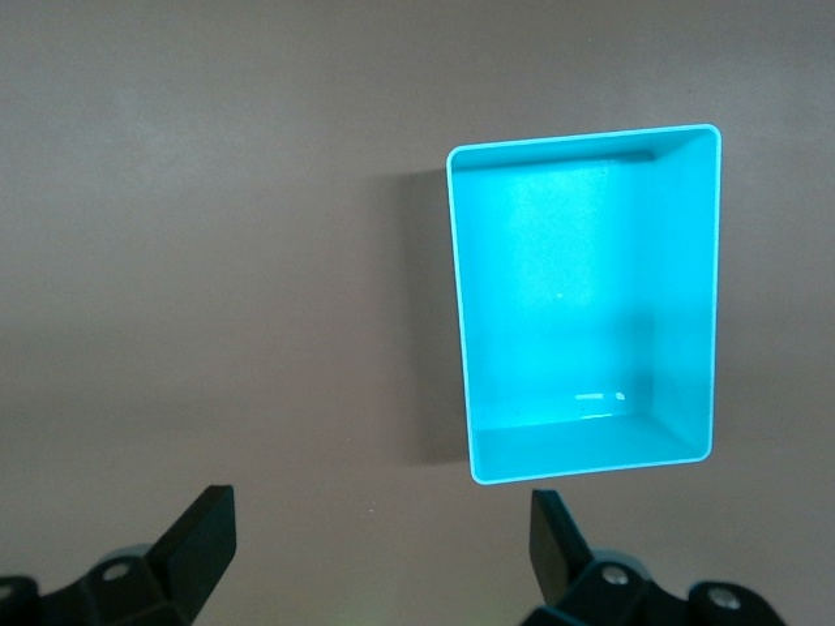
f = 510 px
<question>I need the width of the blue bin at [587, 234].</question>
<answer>About 25.7 cm.</answer>
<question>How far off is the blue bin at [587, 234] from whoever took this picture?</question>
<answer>The blue bin at [587, 234] sits about 55.1 cm away.</answer>
